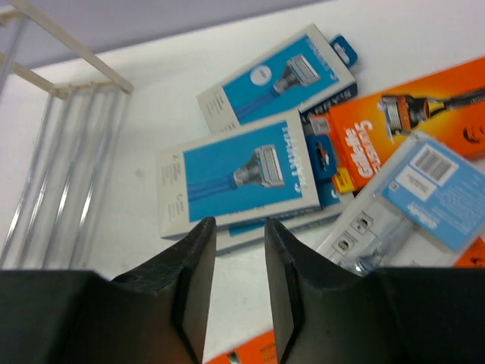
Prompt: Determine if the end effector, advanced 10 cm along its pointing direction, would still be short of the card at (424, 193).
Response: No

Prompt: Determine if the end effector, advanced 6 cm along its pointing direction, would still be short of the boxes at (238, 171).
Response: Yes

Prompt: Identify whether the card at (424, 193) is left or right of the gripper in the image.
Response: Right

